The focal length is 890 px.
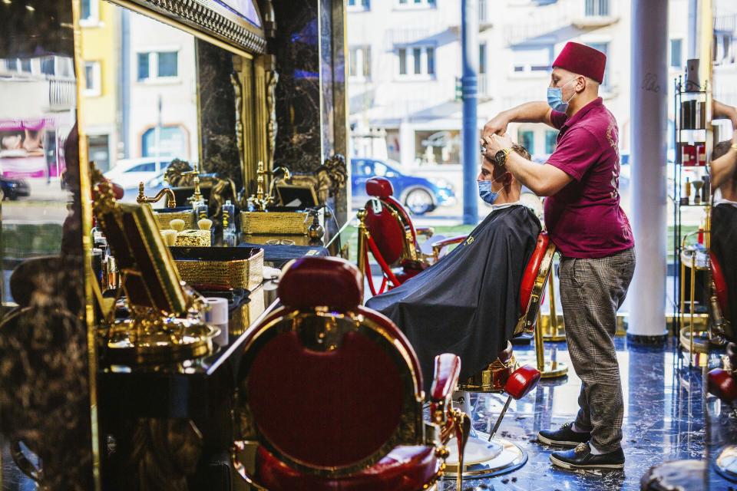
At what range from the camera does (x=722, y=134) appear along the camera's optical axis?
5.41ft

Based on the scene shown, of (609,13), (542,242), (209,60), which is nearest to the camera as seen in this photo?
(542,242)

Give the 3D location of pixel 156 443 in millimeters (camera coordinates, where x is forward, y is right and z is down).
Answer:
(2084, -498, 466)

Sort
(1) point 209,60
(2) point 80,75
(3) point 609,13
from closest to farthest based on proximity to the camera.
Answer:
(2) point 80,75
(1) point 209,60
(3) point 609,13

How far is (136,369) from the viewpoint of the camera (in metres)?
2.01

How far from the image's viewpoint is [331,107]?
19.4ft

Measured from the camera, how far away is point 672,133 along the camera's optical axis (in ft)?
17.0

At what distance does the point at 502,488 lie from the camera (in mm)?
3180

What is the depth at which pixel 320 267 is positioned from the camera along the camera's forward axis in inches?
73.7

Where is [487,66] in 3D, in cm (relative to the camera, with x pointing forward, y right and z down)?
(650, 87, -131)

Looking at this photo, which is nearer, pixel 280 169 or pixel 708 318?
pixel 708 318

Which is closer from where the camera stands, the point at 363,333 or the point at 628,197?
the point at 363,333

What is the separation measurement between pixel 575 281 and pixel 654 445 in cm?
81

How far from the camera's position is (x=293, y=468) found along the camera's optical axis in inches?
79.6

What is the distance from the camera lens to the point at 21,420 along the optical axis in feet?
6.10

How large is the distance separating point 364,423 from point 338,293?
1.01 ft

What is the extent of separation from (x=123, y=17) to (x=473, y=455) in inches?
86.2

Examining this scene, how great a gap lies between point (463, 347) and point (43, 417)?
1.67m

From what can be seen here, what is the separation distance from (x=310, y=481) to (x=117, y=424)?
489mm

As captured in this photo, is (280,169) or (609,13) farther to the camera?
(609,13)

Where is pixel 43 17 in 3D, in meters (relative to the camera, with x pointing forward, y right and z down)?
(1.78, -0.65, -0.46)

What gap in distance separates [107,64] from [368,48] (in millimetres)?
3474

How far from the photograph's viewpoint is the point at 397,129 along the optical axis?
6.62m
